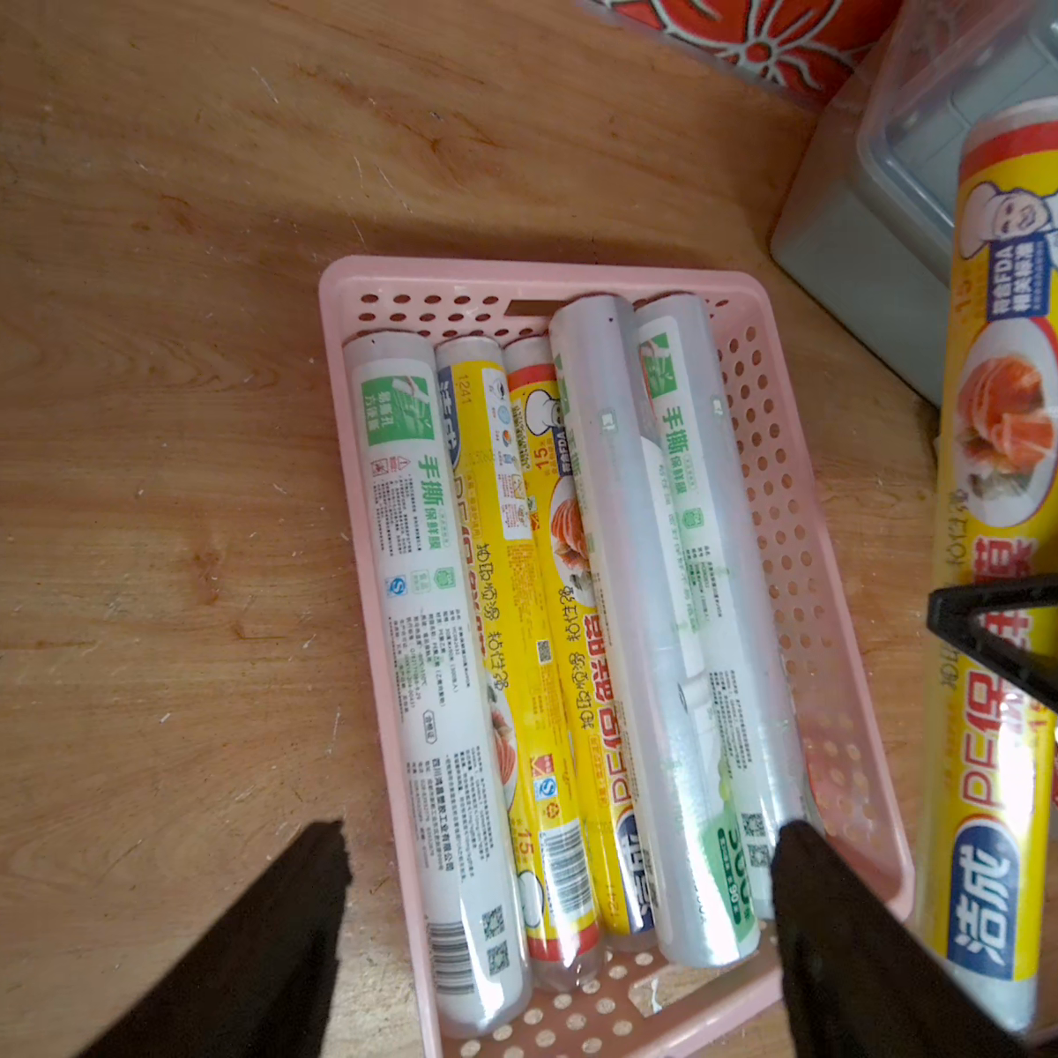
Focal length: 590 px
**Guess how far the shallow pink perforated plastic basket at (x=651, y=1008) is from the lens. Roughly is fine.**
Around 0.26 m

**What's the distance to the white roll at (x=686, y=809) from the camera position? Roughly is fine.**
Around 0.27 m

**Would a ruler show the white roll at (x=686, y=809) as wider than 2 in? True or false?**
False

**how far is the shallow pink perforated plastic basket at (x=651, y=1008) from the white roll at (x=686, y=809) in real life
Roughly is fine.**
Around 0.08 m

